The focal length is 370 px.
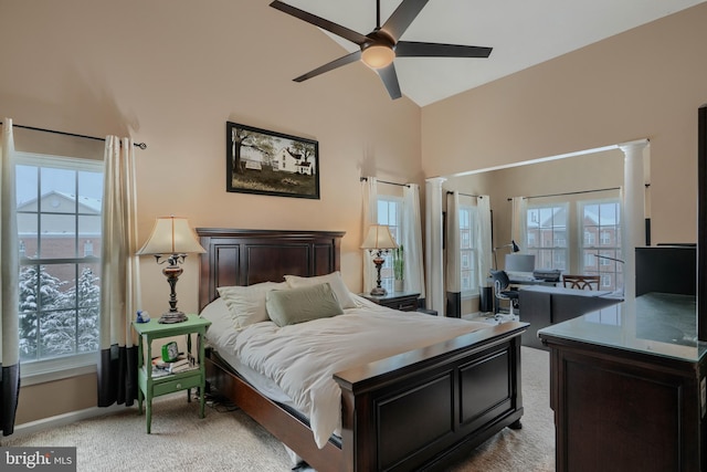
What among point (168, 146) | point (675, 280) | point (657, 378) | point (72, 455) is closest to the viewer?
point (657, 378)

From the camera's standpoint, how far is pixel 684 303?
7.96 ft

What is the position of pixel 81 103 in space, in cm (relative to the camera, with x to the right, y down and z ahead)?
(-214, -104, 290)

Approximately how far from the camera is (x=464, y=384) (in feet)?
7.52

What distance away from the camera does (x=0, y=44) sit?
2598 millimetres

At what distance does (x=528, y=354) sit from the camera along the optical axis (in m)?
4.42

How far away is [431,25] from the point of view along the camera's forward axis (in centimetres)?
395

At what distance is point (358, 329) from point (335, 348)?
1.70 ft

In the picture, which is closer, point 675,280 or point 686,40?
point 675,280

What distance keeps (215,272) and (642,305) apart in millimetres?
3344

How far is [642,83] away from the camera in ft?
11.9

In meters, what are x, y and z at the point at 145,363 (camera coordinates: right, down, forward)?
(-1.62, 0.99, 2.88)

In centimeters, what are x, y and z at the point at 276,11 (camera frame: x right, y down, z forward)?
(-84, -245, 404)

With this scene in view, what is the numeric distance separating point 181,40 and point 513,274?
6.49m

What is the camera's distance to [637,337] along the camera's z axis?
1583 mm

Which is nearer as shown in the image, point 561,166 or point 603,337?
point 603,337

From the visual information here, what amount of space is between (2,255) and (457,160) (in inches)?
191

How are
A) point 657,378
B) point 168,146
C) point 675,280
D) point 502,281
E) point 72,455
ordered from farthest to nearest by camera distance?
point 502,281
point 168,146
point 675,280
point 72,455
point 657,378

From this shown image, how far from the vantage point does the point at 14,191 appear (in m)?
2.55

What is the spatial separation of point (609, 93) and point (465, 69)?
1.61m

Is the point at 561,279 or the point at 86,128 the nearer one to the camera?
the point at 86,128

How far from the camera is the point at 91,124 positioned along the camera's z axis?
9.65 ft

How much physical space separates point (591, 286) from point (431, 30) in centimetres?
476
